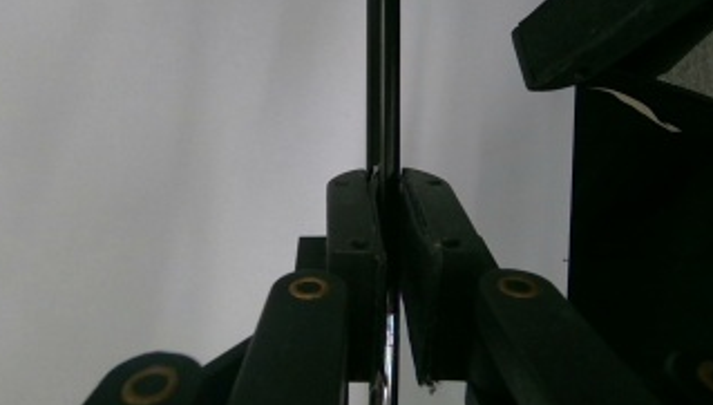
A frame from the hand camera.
1. What depth does the camera see the spot at [434, 77] at (millimetres)?
about 239 mm
2. Does the spot at [450, 7] appear closer to the camera than the spot at [588, 63] in this picture? (yes/no)
no
3. The spot at [25, 321] to the spot at [450, 7], how far (millimetres)?
about 245 mm
4. Which one is more distant from the lens: the spot at [378, 128] or the spot at [649, 121]?
the spot at [649, 121]
